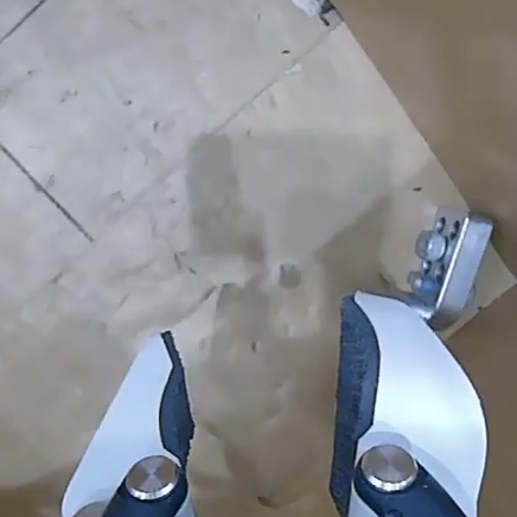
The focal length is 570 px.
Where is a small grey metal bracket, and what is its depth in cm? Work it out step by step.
Position in the image: (448, 260)
Endpoints: (418, 259), (476, 278)
Size in the image = sqrt((476 - 418)^2 + (278 - 259)^2) = 61 px
Real size: about 2.3 cm
Depth = focal length * real size / size in the image = 570 * 2.3 / 61 = 21.5 cm
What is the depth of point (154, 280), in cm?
20.3
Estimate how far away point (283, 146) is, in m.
0.198
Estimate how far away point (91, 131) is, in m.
0.186
